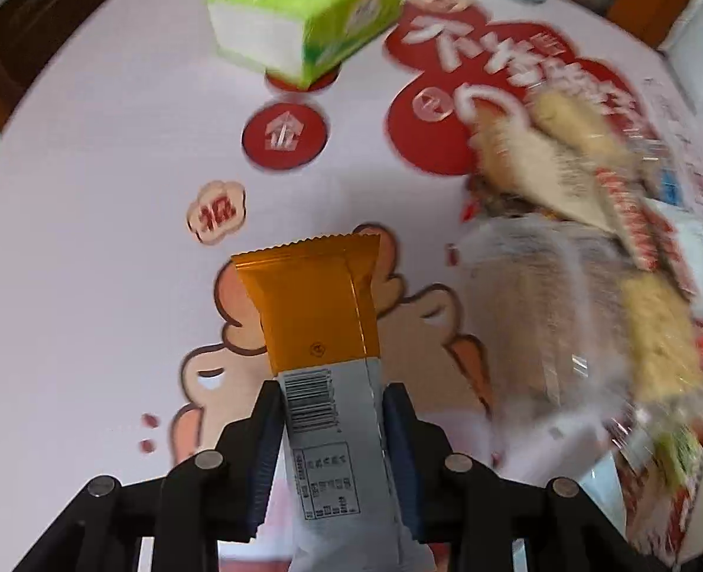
Of the spot at (348, 311) and the spot at (404, 130), the camera is farther from the spot at (404, 130).
Of the spot at (142, 436) and the spot at (80, 178), the camera is farther from the spot at (80, 178).
Of the spot at (464, 155) and the spot at (490, 332), the camera is farther from the spot at (464, 155).
The estimated depth of the spot at (74, 347) from the camera is 0.156 m.
